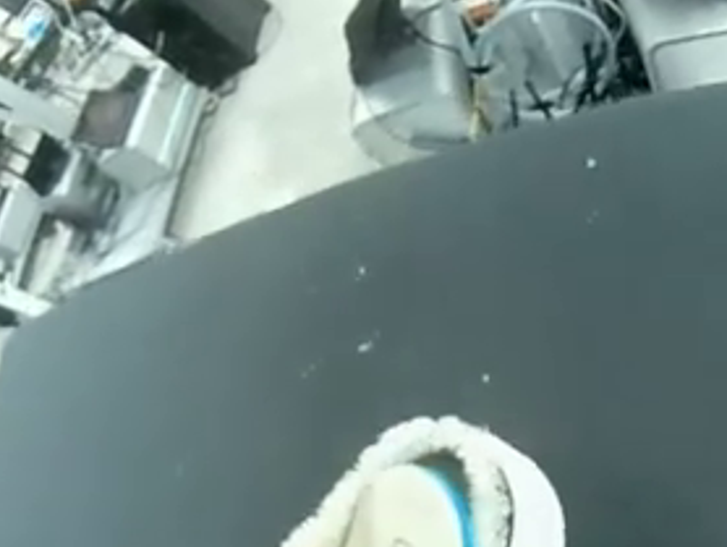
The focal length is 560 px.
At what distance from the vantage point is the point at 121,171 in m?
1.900

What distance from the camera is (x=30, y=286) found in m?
2.572

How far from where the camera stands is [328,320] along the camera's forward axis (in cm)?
28.4

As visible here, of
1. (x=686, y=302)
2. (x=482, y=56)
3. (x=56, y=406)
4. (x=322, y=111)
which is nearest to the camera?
(x=686, y=302)

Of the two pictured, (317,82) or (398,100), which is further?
(317,82)

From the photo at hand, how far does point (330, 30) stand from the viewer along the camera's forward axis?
6.248 ft

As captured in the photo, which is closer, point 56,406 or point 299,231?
point 299,231

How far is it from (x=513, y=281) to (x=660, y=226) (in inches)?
2.69

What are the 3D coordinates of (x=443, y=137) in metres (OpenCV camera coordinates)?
(0.154, -0.268, 1.051)

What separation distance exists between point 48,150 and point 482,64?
199.0cm

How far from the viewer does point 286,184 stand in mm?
1620

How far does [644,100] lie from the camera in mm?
232

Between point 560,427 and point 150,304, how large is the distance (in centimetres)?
31.3

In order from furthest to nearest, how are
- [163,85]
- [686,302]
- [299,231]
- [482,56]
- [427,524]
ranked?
[163,85] → [482,56] → [299,231] → [686,302] → [427,524]

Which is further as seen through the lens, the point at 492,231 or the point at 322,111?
the point at 322,111

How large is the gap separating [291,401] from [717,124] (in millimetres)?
248

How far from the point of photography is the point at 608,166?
0.229 m

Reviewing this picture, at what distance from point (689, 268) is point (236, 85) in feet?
7.155

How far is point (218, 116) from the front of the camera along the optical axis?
208.9 cm

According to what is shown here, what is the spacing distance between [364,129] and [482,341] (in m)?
0.880

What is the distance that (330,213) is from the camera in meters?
0.318

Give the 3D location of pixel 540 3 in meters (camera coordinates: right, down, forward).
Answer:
(0.296, -0.471, 0.832)

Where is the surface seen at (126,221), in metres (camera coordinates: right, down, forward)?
(-0.909, -0.231, 2.014)
